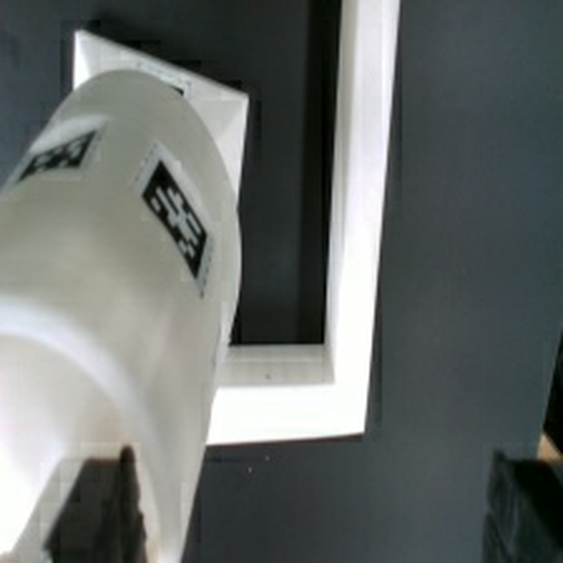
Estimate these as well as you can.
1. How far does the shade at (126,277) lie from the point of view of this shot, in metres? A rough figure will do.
about 0.09 metres
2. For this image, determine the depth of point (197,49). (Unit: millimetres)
about 212 millimetres
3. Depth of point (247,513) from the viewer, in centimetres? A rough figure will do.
about 28 centimetres
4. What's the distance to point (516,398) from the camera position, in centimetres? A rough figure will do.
about 28 centimetres
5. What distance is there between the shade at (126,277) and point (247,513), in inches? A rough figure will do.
about 8 inches
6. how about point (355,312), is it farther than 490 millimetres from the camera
no
